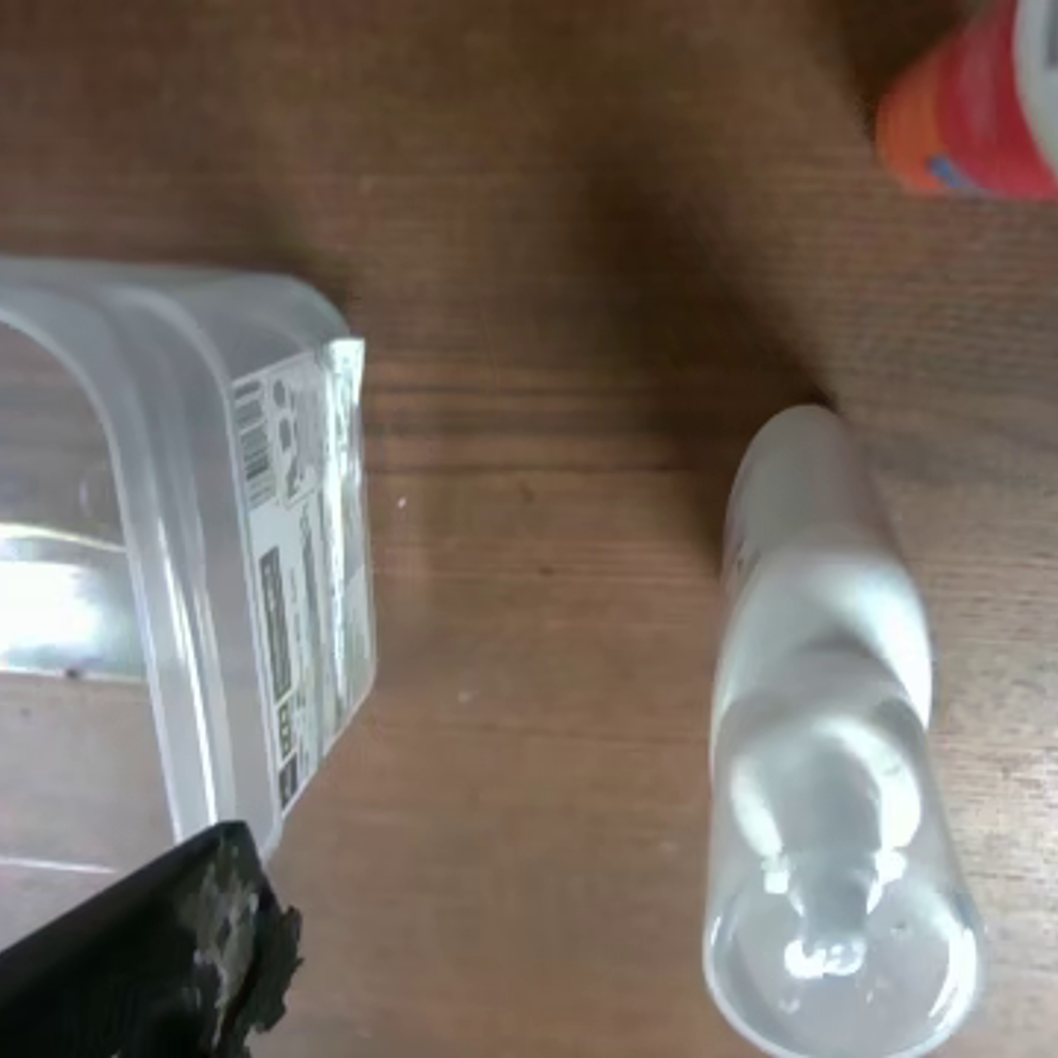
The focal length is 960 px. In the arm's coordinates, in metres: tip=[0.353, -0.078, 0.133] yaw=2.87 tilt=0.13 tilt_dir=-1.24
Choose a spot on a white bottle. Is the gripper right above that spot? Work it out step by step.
White bottle: at (839, 909)
Spot straight below the gripper: (707, 484)
Error right in the picture ≈ 0.019 m
Error up in the picture ≈ -0.009 m
Picture right, in the arm's axes = (cos(yaw), sin(yaw)) = (cos(2.87), sin(2.87)) = (-0.963, 0.268)
Picture up, in the arm's axes = (-sin(yaw), cos(yaw)) = (-0.268, -0.963)
Move = error right · picture right + error up · picture up = 0.019 · (-0.963, 0.268) + (-0.009) · (-0.268, -0.963) = (-0.016, 0.014) m
Target = tip + move = (0.353, -0.078) + (-0.016, 0.014) = (0.337, -0.064) m
Distance to move = √((-0.016)² + 0.014²) = 0.021 m
Lined up (within 0.02 m)? 0.021 ≥ 0.02, so no
